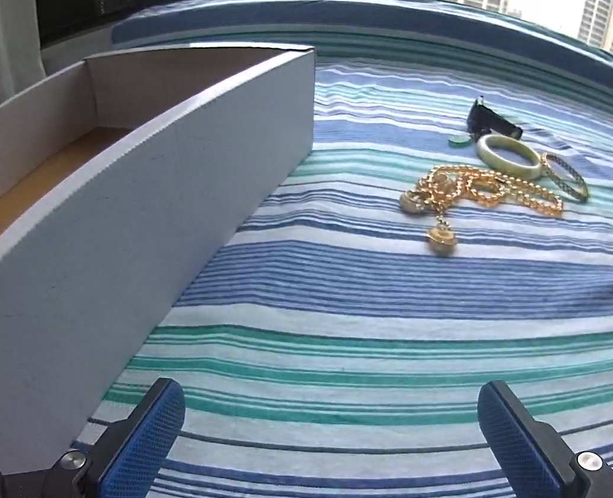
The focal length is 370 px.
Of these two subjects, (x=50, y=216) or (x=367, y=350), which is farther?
(x=367, y=350)

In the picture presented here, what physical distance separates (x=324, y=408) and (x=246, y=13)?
644 mm

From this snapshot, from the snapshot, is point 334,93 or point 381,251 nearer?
point 381,251

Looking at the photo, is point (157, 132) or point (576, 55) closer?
point (157, 132)

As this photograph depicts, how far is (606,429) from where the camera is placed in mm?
130

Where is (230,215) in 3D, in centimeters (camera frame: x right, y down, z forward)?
(-4.9, -2.2, 23.3)

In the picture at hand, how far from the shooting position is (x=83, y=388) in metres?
0.140

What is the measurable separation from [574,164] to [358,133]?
0.870 feet

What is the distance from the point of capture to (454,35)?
0.547m

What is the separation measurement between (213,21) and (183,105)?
1.721 feet

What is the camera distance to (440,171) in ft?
0.955

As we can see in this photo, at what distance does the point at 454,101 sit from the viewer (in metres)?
0.457

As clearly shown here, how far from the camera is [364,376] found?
0.549 feet

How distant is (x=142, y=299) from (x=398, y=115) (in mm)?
346

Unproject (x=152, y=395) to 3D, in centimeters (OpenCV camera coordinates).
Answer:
(-4.5, 4.2, 9.4)

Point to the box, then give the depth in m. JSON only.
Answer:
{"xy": [190, 196], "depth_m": 0.187}

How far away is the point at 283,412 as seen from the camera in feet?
0.505

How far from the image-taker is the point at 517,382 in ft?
0.520
